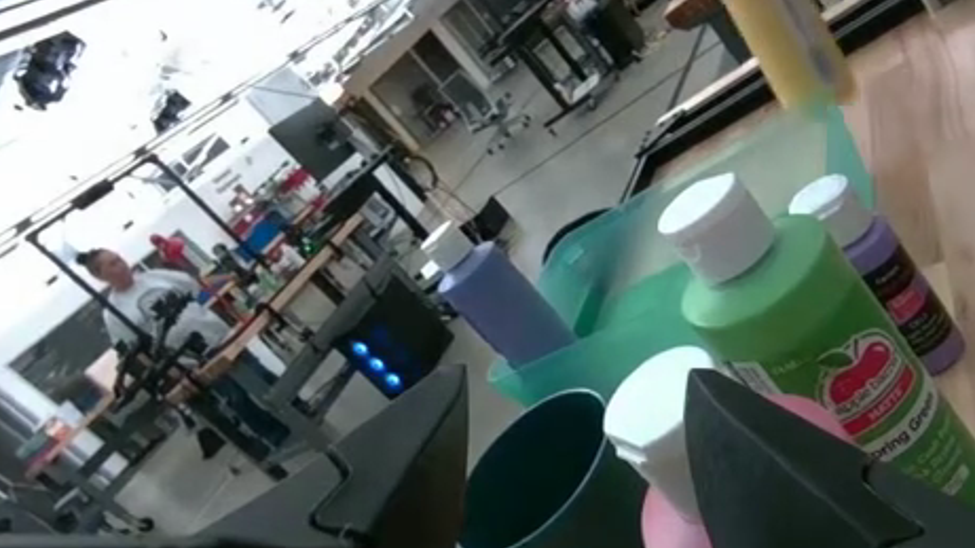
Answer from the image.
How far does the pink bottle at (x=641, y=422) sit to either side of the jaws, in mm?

Right by 12 millimeters

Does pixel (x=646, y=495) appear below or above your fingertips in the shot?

Below

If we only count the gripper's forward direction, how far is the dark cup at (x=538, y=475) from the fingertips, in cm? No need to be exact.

16 centimeters

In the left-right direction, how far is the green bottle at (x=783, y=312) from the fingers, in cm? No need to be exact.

Right by 6 centimeters

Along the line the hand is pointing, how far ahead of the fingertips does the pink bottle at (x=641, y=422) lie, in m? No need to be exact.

0.02 meters

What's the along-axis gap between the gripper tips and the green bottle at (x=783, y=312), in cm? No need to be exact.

8 centimeters

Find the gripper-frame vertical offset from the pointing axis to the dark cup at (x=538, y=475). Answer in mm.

Down by 127 millimeters

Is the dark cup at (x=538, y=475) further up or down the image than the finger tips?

Down

